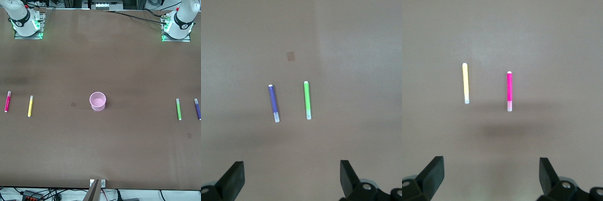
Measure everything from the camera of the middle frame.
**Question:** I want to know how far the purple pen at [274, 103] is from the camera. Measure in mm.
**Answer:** approx. 567 mm

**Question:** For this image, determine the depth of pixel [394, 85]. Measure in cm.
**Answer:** approx. 55.3 cm

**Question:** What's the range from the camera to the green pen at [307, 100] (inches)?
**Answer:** approx. 22.1 in

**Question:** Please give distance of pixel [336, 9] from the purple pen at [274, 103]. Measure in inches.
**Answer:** approx. 14.7 in

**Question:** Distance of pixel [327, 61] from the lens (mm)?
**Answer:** approx. 550 mm

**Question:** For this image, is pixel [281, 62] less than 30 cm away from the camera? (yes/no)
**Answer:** no

